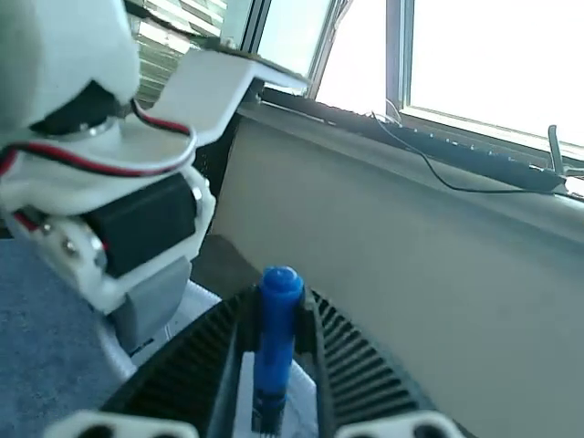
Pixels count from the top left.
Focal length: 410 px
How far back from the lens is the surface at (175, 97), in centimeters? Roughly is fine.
15
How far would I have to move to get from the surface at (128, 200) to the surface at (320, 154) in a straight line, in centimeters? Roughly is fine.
51
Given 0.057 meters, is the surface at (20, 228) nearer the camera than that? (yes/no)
No.
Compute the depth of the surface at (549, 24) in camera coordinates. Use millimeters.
737
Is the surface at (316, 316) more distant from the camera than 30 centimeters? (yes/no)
No.
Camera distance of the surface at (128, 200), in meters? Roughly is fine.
0.11
